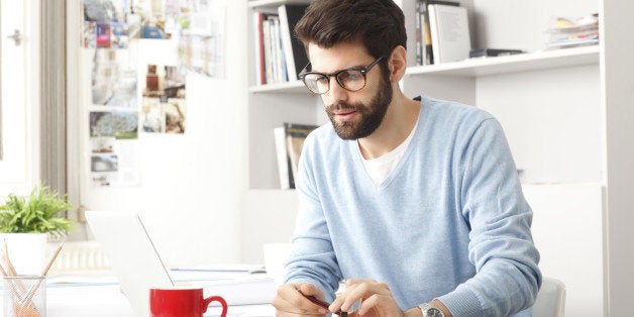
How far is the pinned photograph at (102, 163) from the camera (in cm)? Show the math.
Edge pixels: (90, 163), (118, 163)
True size ≈ 10.7 cm
Size in pixels = 118 - 90 = 28 px
Focal length ≈ 950 px
Distance = focal length × true size / size in pixels = 950 × 10.7 / 28 = 363.0 cm
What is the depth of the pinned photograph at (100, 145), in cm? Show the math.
Edge pixels: (89, 145), (113, 145)
True size ≈ 9.3 cm
Size in pixels = 113 - 89 = 24 px
Distance = focal length × true size / size in pixels = 950 × 9.3 / 24 = 368.1 cm
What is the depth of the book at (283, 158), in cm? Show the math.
Edge pixels: (280, 126), (287, 189)
True size ≈ 26.7 cm
Size in pixels = √((287 - 280)² + (189 - 126)²) = 63 px
Distance = focal length × true size / size in pixels = 950 × 26.7 / 63 = 402.6 cm
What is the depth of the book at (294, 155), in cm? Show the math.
Edge pixels: (315, 125), (290, 187)
True size ≈ 27.9 cm
Size in pixels = √((315 - 290)² + (187 - 125)²) = 67 px
Distance = focal length × true size / size in pixels = 950 × 27.9 / 67 = 395.6 cm
